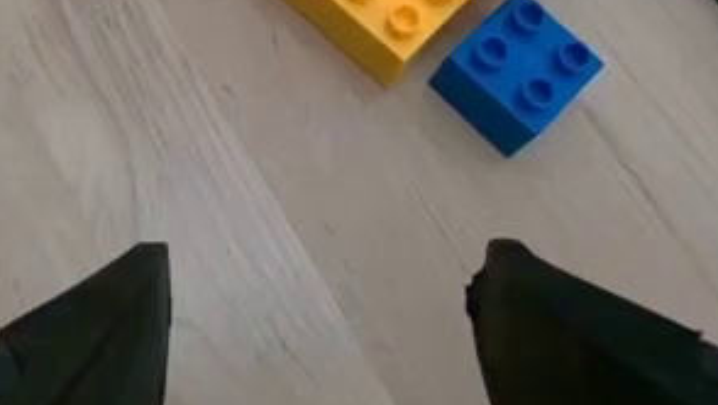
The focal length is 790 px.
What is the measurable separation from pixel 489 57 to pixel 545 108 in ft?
0.065

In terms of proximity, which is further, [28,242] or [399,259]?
[399,259]

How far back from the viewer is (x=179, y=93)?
21.5 centimetres

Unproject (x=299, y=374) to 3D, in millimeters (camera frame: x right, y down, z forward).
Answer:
(-16, 43, 203)

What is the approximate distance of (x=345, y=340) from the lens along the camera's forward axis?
209 mm

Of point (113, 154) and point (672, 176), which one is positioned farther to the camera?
point (672, 176)

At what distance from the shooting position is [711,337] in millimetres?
233

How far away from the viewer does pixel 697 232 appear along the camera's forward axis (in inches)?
9.51

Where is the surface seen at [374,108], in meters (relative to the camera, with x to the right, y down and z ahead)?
(0.004, -0.027, 0.228)

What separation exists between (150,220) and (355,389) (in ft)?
0.223

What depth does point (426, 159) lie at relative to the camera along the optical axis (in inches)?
8.97

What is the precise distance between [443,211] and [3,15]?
0.135m

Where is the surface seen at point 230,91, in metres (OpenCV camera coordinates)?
(-0.036, -0.031, 0.219)

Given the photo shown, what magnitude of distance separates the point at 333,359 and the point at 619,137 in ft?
0.356

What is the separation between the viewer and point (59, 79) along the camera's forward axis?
0.682 ft

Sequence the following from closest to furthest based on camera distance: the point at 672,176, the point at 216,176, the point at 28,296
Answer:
the point at 28,296 < the point at 216,176 < the point at 672,176

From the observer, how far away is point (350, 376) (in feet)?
0.677

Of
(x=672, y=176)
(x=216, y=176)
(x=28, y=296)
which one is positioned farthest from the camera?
(x=672, y=176)

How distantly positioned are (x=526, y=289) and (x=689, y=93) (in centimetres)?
18.6

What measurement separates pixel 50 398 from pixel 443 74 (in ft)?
0.586

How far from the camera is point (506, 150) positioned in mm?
231

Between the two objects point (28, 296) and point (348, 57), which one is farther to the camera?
point (348, 57)

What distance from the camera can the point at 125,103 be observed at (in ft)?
0.691
